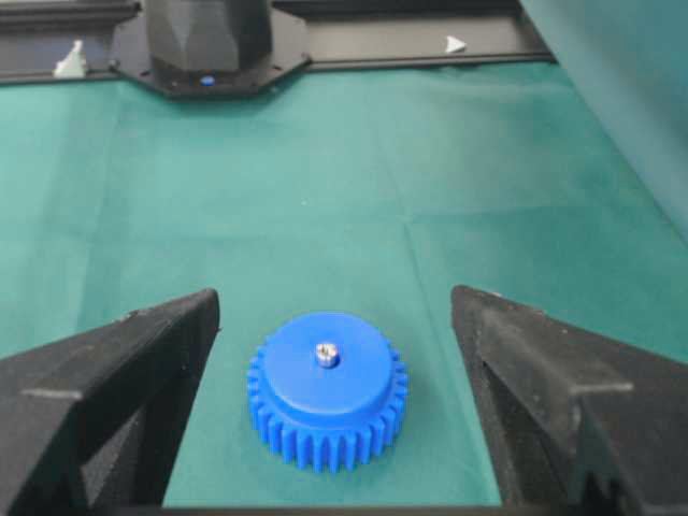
> Set the gripper width for the gear located at x=328, y=378: how wide is it? A rough figure will do.
about 85 millimeters
